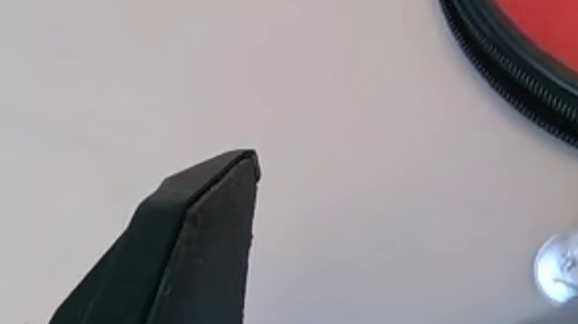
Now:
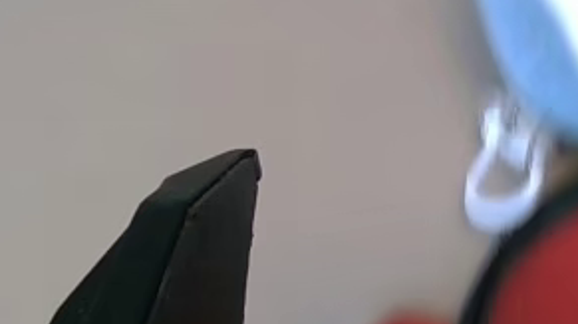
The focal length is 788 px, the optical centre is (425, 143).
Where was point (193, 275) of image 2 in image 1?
on the gripper
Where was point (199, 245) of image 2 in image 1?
on the gripper
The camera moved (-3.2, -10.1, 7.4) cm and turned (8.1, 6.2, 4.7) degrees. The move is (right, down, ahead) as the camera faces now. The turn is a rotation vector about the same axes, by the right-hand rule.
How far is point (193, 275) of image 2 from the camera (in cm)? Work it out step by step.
Match in image 1: it moves with the camera, so can't triangulate
Depth by eye ~ 9.4 cm
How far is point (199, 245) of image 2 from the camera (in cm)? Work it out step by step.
Match in image 1: it moves with the camera, so can't triangulate
Depth by eye ~ 9.8 cm
